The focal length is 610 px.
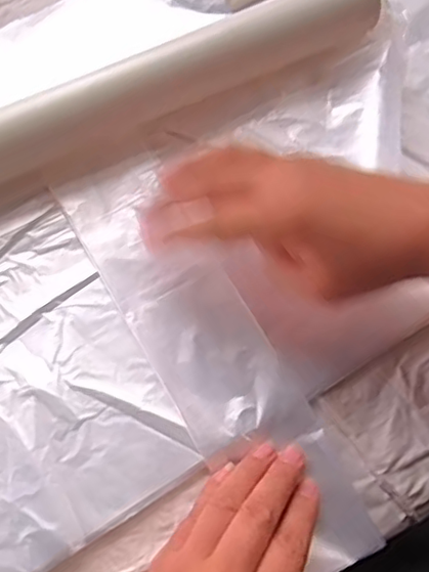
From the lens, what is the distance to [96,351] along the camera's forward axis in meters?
0.330

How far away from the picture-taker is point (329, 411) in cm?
33.0

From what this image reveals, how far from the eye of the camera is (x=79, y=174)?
362 mm

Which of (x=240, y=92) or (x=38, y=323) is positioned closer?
(x=38, y=323)

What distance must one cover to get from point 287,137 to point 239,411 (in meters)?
0.172

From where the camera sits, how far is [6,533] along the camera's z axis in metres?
0.291

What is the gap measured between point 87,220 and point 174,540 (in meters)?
0.179

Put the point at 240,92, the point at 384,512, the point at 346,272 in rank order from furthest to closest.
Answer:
the point at 240,92 → the point at 384,512 → the point at 346,272

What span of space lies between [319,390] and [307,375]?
0.010m

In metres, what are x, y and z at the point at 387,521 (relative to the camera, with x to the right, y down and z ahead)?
(0.086, 0.118, 0.318)

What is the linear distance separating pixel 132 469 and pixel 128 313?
83 mm

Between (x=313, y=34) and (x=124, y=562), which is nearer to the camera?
(x=124, y=562)

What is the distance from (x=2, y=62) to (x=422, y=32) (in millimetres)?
278

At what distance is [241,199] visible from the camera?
290 mm

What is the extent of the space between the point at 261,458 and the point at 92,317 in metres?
0.118

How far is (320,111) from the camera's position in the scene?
0.386m

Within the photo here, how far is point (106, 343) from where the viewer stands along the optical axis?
33.3 cm

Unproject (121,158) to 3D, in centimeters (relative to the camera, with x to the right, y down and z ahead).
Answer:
(-5.7, -7.8, 36.9)

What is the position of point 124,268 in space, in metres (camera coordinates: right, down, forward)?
(-0.052, -0.010, 0.344)

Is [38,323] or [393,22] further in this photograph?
[393,22]

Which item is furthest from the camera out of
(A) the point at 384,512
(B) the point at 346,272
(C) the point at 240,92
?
(C) the point at 240,92

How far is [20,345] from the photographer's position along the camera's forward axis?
0.325 metres

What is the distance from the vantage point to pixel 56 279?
0.341 m
